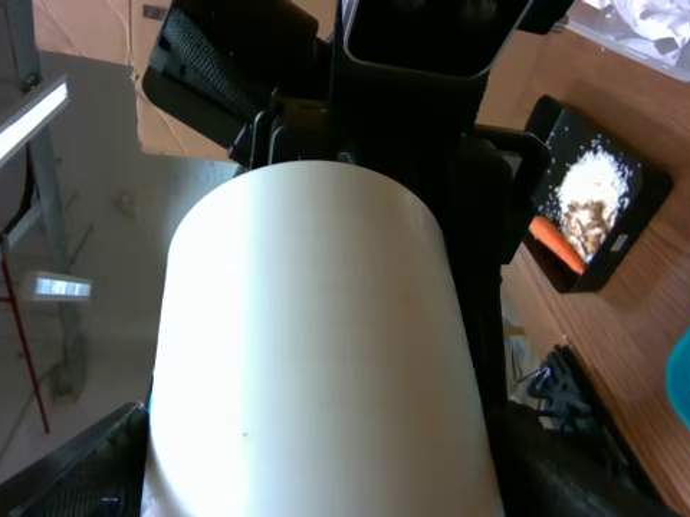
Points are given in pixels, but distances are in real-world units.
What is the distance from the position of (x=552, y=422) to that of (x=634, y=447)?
0.101m

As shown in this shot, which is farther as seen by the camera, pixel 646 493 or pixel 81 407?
pixel 81 407

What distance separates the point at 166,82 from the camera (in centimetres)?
19.7

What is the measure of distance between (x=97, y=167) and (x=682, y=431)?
4.403 metres

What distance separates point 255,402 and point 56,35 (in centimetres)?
88.6

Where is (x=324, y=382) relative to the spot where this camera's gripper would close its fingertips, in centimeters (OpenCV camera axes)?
(0.4, -1.7, -2.8)

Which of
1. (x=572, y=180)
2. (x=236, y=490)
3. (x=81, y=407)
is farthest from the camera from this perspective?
(x=81, y=407)

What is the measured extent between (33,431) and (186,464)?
19.944ft

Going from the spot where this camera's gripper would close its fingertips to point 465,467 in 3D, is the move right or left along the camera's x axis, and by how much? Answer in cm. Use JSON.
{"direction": "right", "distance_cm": 2.5}

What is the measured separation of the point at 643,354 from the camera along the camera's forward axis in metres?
0.526

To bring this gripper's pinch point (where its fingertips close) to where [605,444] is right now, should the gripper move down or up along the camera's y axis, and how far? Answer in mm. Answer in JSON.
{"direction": "down", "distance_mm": 170}

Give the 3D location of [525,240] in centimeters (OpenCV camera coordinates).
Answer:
(26.6, -2.7, 71.1)

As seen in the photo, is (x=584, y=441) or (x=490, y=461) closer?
(x=490, y=461)

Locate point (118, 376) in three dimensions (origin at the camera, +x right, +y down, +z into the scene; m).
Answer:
(-2.602, 1.363, 5.174)

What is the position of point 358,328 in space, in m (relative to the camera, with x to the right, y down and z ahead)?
(0.002, 0.011, 0.074)

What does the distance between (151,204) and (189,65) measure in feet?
14.580

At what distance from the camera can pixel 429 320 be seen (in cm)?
8.3

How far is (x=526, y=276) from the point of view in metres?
0.748

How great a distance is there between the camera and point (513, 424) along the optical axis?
8.4cm

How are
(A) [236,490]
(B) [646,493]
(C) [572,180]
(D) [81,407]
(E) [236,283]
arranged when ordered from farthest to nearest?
(D) [81,407] > (C) [572,180] > (B) [646,493] > (E) [236,283] > (A) [236,490]

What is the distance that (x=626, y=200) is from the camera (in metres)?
0.573

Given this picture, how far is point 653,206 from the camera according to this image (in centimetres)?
52.9

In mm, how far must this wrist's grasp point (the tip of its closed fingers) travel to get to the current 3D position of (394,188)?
53

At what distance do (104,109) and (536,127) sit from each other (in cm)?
387.9

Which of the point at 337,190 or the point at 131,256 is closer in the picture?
the point at 337,190

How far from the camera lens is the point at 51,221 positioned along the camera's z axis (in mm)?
3957

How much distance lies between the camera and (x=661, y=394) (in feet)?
1.635
